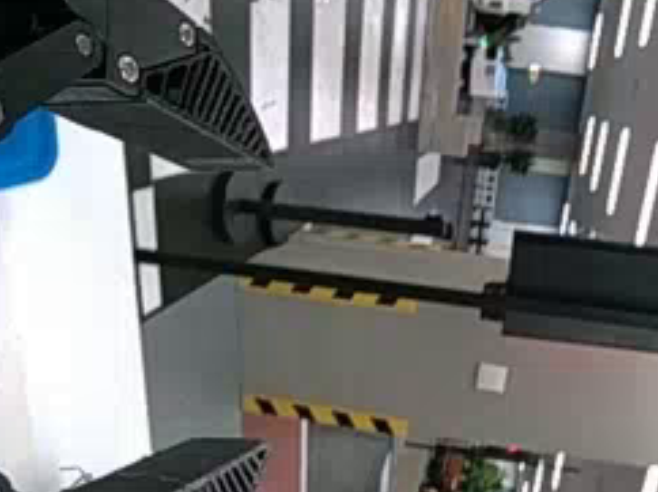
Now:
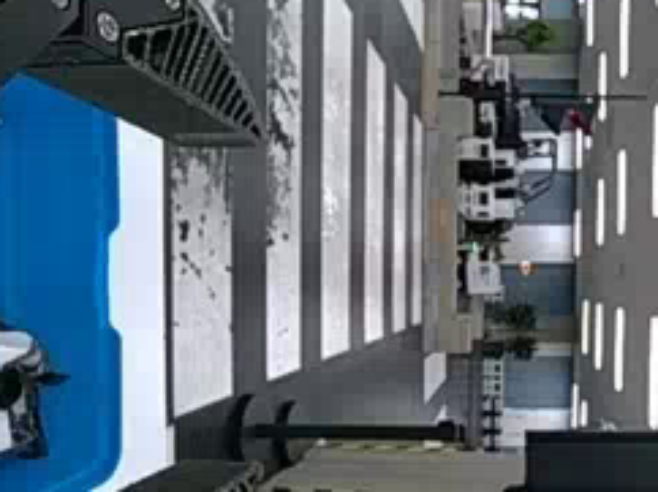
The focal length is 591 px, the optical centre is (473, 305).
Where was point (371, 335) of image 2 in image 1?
[363, 124]
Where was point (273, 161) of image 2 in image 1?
out of view
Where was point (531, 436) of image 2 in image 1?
[519, 237]
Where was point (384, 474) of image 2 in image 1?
[370, 262]
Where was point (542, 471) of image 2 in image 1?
[525, 271]
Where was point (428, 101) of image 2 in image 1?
out of view
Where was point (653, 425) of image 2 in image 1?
[638, 250]
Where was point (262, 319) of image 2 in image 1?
[246, 86]
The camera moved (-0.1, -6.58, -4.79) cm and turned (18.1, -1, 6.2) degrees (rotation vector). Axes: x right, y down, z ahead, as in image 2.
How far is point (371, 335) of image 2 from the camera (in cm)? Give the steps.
Same point in image 1: (363, 124)
Lens distortion: small
Corrected for the turn = (363, 124) rotated by (-18.1, 1, -6.2) degrees = (370, 328)
Parallax in y = 328 - 335 = -7 px, too small to triangulate
Depth ~ 453.9 cm
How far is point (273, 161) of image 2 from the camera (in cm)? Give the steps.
Same point in image 1: out of view, so can't triangulate
Depth ~ 271.3 cm
